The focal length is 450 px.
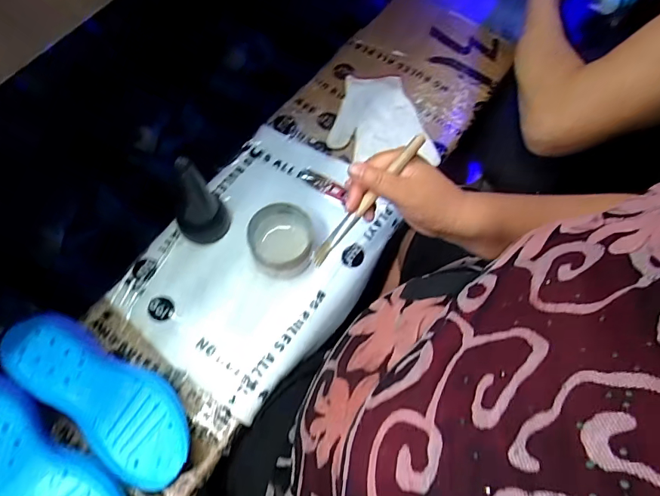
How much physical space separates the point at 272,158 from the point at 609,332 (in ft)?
1.73

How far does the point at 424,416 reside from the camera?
0.799 feet

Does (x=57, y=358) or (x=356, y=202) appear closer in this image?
(x=356, y=202)

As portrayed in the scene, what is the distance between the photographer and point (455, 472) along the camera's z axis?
0.21 m

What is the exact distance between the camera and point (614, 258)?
0.872 ft

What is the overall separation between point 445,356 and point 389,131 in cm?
49.5

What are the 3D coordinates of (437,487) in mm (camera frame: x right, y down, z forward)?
(50, 112, 211)

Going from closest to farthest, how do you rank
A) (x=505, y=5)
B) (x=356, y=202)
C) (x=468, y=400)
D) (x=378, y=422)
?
(x=468, y=400) < (x=378, y=422) < (x=356, y=202) < (x=505, y=5)

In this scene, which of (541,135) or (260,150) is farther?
(260,150)

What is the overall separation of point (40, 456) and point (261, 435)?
0.729 feet

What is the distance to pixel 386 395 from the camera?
27.1 cm

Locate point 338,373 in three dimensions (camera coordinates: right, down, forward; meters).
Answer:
(0.008, 0.112, 0.405)

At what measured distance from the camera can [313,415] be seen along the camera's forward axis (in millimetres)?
403

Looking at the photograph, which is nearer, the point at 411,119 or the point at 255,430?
the point at 255,430

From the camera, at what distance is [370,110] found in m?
0.71

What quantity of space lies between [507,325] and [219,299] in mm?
402

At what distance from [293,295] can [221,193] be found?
0.18 metres

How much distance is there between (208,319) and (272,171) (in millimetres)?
232

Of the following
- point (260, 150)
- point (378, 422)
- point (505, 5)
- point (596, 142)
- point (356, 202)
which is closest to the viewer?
point (378, 422)

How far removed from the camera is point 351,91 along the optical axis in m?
0.72

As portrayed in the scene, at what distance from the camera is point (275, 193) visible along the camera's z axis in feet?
2.11

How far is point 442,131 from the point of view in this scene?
2.340 ft

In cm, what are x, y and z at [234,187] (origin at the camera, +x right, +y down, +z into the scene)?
(-13.6, -8.7, 64.5)
